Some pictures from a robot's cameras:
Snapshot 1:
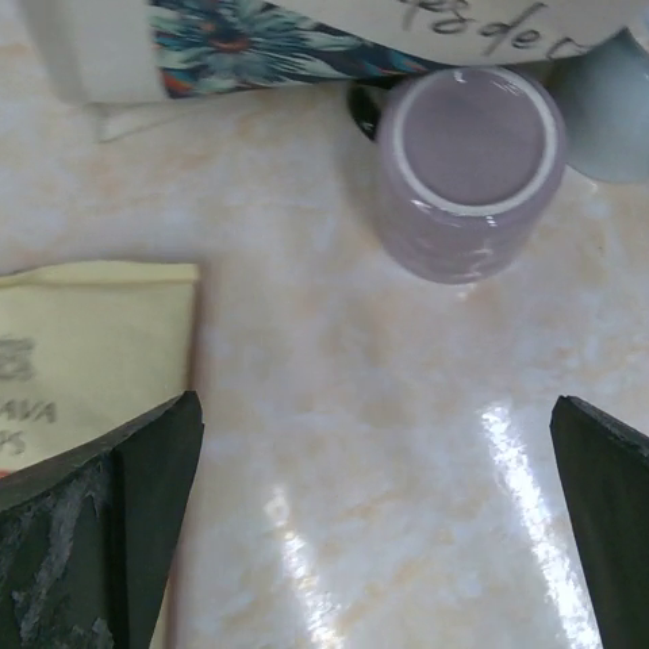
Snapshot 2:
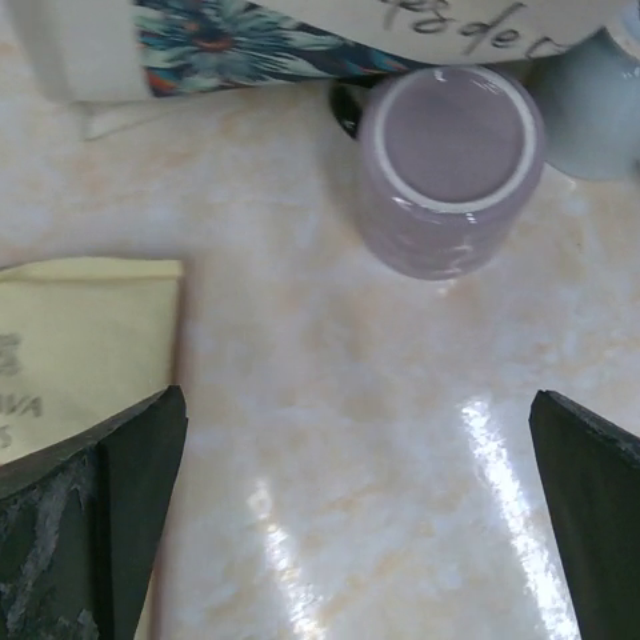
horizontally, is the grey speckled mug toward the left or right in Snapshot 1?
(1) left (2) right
(2) right
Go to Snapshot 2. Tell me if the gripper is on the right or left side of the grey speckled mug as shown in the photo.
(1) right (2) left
(2) left
